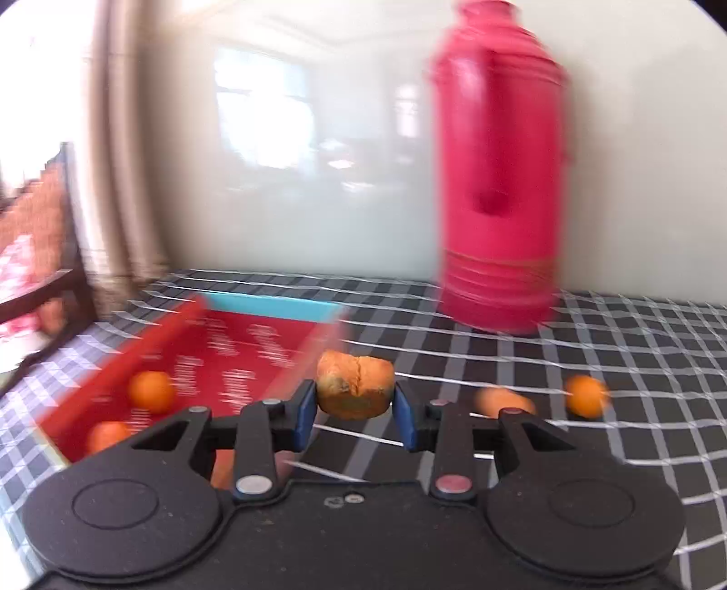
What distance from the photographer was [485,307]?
1.107 feet

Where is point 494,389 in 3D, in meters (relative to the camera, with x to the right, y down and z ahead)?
(0.102, 0.059, 0.228)

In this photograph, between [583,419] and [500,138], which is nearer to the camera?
[583,419]

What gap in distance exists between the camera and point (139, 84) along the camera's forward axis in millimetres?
472

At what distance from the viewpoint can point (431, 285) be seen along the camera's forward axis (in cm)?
45.6

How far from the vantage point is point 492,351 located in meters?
0.305

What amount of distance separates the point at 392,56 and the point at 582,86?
0.880ft

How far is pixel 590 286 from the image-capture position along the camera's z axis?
0.405m

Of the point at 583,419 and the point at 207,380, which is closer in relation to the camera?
the point at 583,419

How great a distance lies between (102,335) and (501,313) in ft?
1.744

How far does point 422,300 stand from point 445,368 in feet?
0.458

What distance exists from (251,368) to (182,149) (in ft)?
1.690

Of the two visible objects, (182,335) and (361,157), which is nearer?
(182,335)

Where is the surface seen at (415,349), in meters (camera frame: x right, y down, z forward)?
(0.059, 0.040, 0.324)

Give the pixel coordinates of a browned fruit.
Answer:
(356, 385)

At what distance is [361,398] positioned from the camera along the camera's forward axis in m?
0.118

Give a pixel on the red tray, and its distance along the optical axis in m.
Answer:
(272, 339), 0.343 m

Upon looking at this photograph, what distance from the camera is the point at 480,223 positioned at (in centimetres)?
30.7

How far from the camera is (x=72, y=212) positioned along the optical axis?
543 mm
